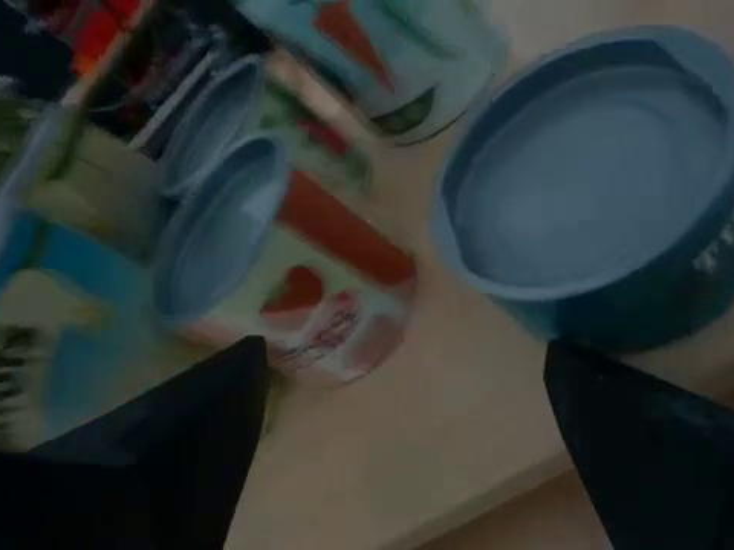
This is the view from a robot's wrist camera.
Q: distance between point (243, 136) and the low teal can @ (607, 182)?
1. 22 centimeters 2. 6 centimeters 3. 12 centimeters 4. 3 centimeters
3
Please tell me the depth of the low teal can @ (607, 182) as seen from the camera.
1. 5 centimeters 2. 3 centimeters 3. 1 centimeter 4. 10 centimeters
4
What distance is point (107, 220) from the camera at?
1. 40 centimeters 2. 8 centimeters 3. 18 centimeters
3
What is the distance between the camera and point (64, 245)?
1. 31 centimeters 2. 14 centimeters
2
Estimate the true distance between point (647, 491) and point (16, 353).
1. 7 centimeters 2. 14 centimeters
2
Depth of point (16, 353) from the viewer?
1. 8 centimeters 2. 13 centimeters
2
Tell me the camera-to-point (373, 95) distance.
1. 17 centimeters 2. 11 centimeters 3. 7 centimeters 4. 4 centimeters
1
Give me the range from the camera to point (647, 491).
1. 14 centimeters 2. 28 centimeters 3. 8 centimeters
3
